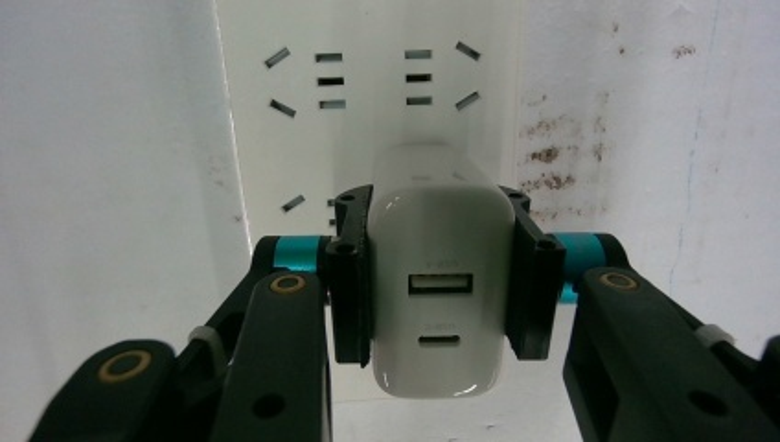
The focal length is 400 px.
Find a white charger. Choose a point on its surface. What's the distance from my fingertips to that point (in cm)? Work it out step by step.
Where the fingertips would meet: pixel (421, 244), depth ≈ 11.2 cm
White charger: pixel (440, 210), depth ≈ 8.3 cm
Forward = object depth - fingertip depth = 8.3 - 11.2 = -2.9 cm
Right of the fingertips ≈ 0.2 cm
Down from the fingertips ≈ -0.9 cm
Total distance = sqrt(forward^2 + right^2 + down^2) = sqrt((-2.9)^2 + 0.2^2 + (-0.9)^2) = 3.0 cm
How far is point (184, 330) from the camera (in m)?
0.164
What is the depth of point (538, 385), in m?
0.183
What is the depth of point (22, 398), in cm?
16.9
